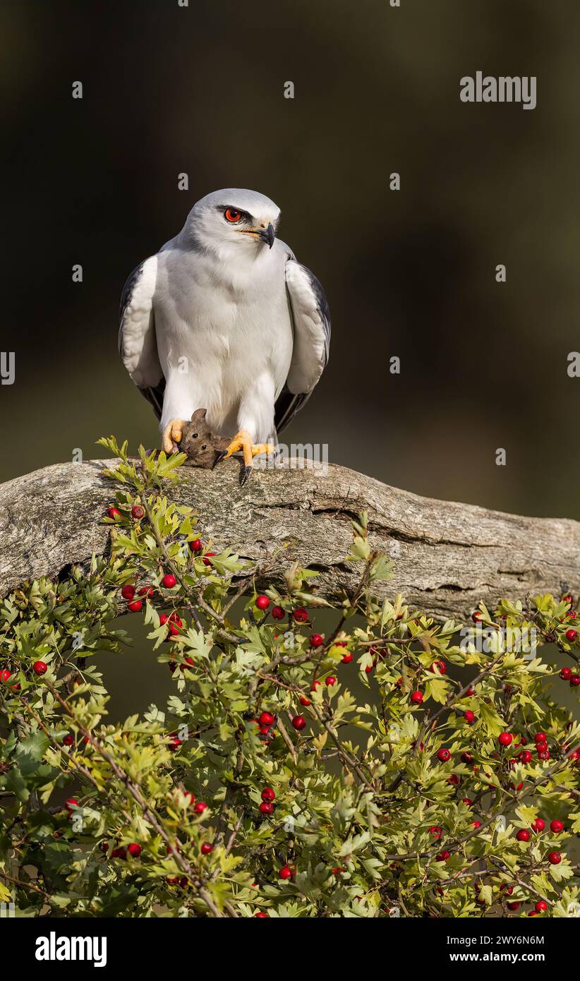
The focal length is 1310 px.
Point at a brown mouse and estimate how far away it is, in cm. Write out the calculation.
Location: (201, 442)
Endpoints: (195, 409), (208, 469)
Apparent span = sqrt((208 - 195)^2 + (469 - 409)^2) = 61 px
Actual span ≈ 4.3 cm
Distance = focal length * actual span / apparent span = 1310 * 4.3 / 61 = 92.3 cm
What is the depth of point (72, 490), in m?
0.858
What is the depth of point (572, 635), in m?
0.733
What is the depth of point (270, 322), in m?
1.065
